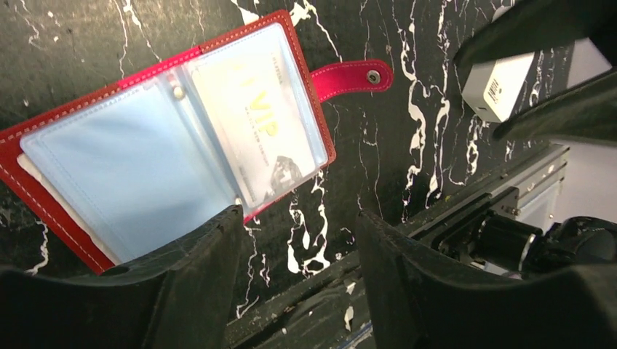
How much length does the pale credit card seen at <243, 85> have?
A) 3.4 in
B) 1.5 in
=> A
The pale credit card seen at <243, 85> is how far from the camera?
A) 3.8 in
B) 6.9 in
=> B
